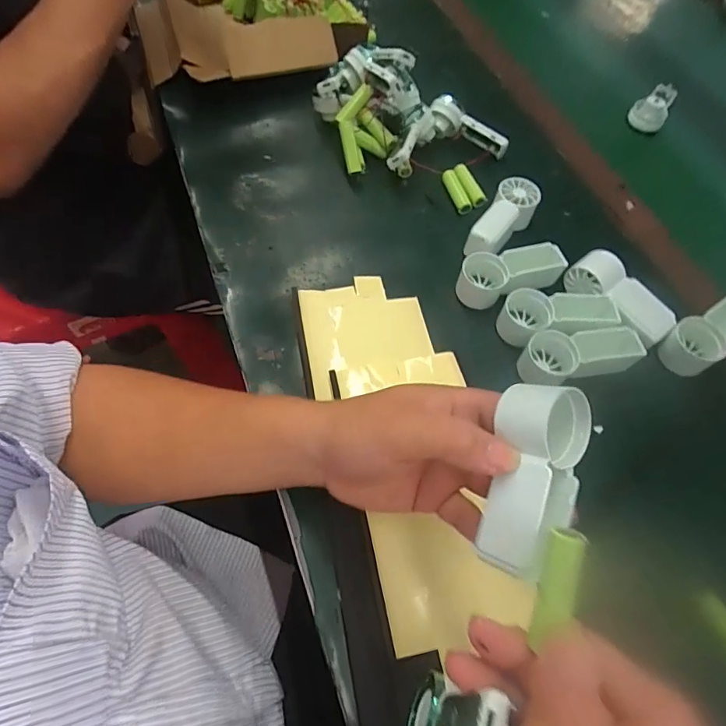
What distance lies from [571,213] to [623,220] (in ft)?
0.174

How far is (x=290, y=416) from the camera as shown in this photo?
0.938 ft

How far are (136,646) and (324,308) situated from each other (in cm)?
26.5

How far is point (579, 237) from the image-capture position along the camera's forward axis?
0.491m

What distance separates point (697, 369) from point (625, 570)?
174mm

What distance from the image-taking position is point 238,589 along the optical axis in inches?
17.08

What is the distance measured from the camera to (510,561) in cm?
22.1

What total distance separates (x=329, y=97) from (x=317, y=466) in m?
0.410

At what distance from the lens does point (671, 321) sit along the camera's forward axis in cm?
39.9

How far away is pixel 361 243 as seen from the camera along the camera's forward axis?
1.525 ft

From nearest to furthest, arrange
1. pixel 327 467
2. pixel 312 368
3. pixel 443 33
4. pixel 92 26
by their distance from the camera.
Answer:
1. pixel 327 467
2. pixel 312 368
3. pixel 92 26
4. pixel 443 33

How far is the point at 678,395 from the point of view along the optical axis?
1.312 feet

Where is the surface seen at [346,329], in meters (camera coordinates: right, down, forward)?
(-0.014, -0.028, 0.401)

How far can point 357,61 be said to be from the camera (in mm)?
489

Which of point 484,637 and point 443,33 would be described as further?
point 443,33

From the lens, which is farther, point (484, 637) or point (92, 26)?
point (92, 26)

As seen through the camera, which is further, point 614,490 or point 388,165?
point 388,165

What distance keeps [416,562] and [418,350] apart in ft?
0.538

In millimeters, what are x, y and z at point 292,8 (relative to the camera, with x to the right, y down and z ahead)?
(-83, -416, 563)

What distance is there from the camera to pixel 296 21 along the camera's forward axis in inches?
21.49

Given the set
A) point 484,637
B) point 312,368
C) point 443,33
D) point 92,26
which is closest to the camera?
point 484,637

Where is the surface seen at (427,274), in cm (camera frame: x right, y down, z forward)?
(6.1, -8.4, 45.6)
